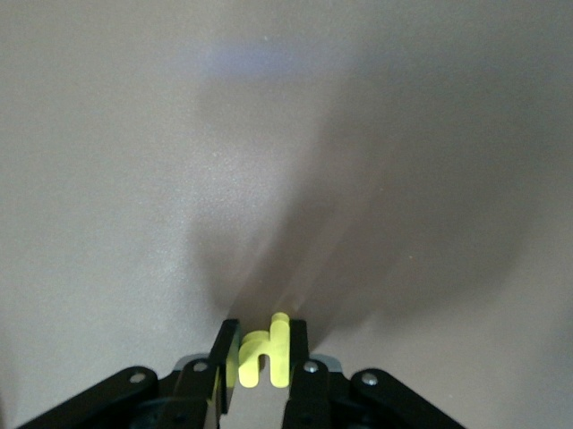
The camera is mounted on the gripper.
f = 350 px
- point (236,145) camera depth: 141 mm.
- point (229,193) observed depth: 146 mm.
- point (231,293) depth: 156 mm.
- point (158,172) to point (117,107) straight line: 30 mm.
- point (117,107) camera distance: 140 mm.
- lens-to-point (158,172) distance: 145 mm.
